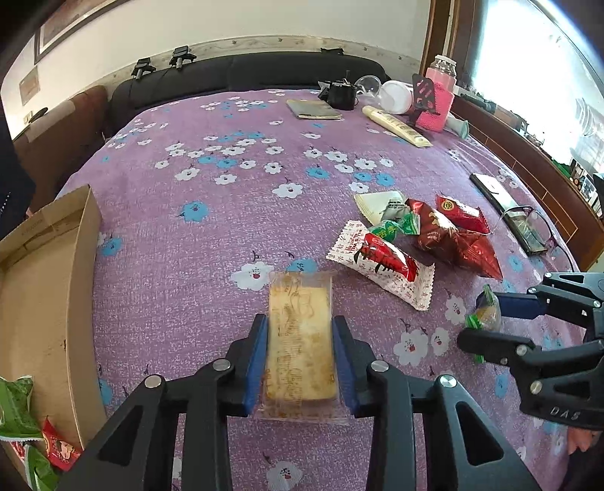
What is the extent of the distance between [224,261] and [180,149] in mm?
207

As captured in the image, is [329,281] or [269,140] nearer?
[329,281]

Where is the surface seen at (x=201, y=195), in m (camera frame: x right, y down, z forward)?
(-0.089, -0.061, 0.196)

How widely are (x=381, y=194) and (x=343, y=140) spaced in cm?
14.6

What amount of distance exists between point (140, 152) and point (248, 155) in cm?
17.9

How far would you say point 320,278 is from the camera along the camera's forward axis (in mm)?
135

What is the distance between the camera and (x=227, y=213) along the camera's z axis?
0.601ft

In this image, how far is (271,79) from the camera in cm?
101.7

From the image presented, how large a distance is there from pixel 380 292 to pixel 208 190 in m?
0.17

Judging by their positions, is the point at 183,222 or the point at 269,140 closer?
the point at 183,222

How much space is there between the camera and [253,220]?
17.9 centimetres

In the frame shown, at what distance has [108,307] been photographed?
0.399 ft

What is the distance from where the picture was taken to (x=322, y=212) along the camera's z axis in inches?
7.48

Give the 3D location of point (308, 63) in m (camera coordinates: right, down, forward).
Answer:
(0.059, -1.163, 0.999)

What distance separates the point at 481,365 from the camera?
0.11 m

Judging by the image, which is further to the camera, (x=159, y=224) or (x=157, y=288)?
(x=159, y=224)

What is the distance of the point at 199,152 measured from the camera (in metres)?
0.25
